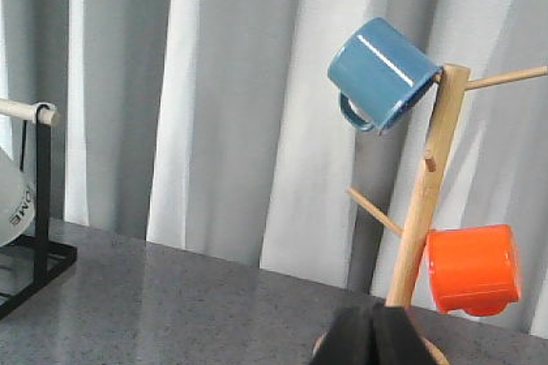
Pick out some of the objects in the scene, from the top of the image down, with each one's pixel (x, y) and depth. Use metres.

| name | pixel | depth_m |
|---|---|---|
| blue mug | [379, 73] | 0.481 |
| red mug | [475, 270] | 0.520 |

